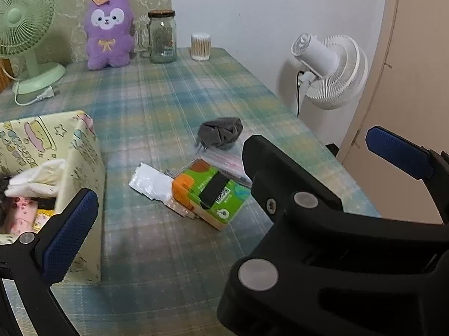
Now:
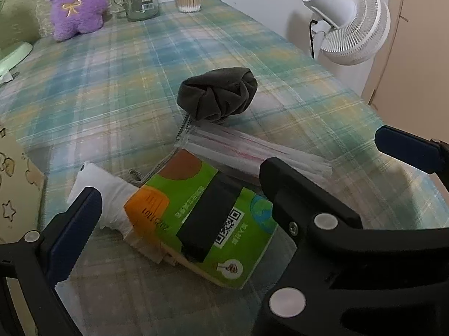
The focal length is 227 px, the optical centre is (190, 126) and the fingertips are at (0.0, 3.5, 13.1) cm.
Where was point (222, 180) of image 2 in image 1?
[220, 174]
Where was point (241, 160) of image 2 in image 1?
[230, 167]
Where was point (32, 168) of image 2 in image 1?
[102, 163]
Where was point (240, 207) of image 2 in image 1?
[228, 187]
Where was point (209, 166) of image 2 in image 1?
[214, 168]
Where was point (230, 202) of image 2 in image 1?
[223, 184]
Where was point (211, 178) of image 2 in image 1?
[215, 173]
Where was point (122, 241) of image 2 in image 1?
[163, 206]
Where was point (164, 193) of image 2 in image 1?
[192, 177]
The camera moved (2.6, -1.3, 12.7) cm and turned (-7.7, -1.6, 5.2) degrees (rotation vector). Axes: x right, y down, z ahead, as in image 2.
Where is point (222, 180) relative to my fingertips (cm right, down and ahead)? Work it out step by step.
Match in image 1: (220, 174)
Lens distortion: small
With the camera's turn undone = (220, 174) rotated by (7.7, 1.6, -5.2) degrees = (229, 140)
Shift in y = 140 − 180 = -40 px
Pixels from centre = 140 − 126 = 14 px
Depth = (focal length × move down − pixels from centre × move ahead) / shift = (227 × (-1.3) − 14 × 12.7) / (-40) = (-295.1 − 177.8) / (-40) = -472.9 / (-40) = 11.8 cm
Right of the camera = (x − centre x) × depth / focal length = (222 − 190) × 11.8 / 227 = 1.7 cm
Down from the camera = (y − centre y) × depth / focal length = (180 − 126) × 11.8 / 227 = 2.8 cm
From the fingertips = (right, down, depth) − fingertips = (1.7, 2.8, 11.8) − (0.0, 3.5, 13.1) = (1.7, -0.7, -1.3) cm
Between the fingers? yes
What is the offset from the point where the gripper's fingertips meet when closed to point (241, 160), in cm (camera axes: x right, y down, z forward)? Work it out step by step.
Match in image 1: (230, 167)
Lens distortion: small
With the camera's turn undone = (230, 167) rotated by (7.7, 1.6, -5.2) degrees = (238, 132)
Shift in y = 132 − 160 = -28 px
Pixels from centre = 132 − 126 = 6 px
Depth = (focal length × move down − pixels from centre × move ahead) / shift = (227 × (-1.3) − 6 × 12.7) / (-28) = (-295.1 − 76.2) / (-28) = -371.3 / (-28) = 13.3 cm
Right of the camera ≈ 3.1 cm
Down from the camera ≈ 2.1 cm
From the fingertips = (right, down, depth) − fingertips = (3.1, 2.1, 13.3) − (0.0, 3.5, 13.1) = (3.1, -1.4, 0.2) cm
Between the fingers? maybe
